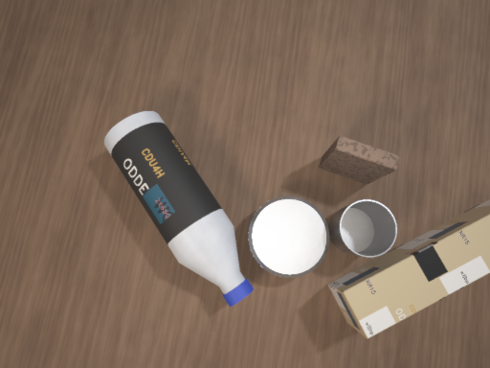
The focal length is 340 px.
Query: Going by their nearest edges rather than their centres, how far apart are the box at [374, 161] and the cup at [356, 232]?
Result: approx. 1in
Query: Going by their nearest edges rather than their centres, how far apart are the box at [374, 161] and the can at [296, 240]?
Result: approx. 2in
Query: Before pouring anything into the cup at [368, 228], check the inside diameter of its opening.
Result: approx. 2in
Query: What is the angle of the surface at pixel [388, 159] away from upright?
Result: approx. 90 deg
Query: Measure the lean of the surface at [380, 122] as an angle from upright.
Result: approx. 90 deg
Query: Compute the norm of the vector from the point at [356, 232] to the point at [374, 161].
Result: approx. 4in
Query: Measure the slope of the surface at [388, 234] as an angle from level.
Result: approx. 89 deg
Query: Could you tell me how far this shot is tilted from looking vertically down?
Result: approx. 10 deg
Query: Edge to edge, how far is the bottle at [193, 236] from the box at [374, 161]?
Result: approx. 5in
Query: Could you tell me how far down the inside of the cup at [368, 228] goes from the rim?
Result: approx. 2in
